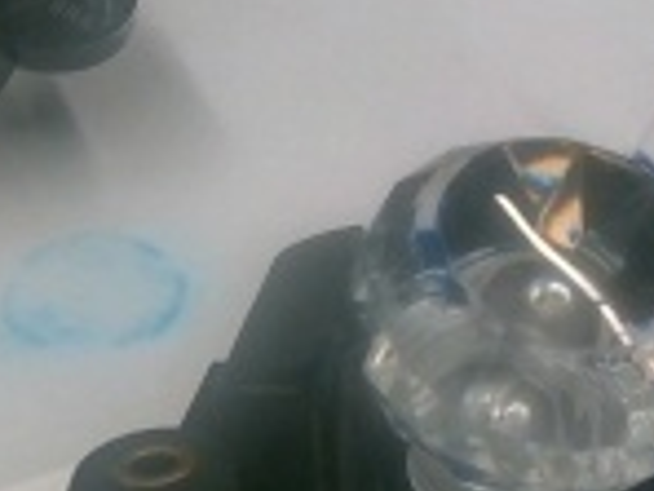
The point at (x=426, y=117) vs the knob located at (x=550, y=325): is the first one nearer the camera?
No
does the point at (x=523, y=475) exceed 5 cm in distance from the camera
Yes
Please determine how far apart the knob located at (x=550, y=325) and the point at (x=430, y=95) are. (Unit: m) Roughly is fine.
0.28 m
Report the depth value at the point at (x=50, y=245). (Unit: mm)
289 mm
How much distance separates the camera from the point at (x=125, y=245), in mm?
289 mm
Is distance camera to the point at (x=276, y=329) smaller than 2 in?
No
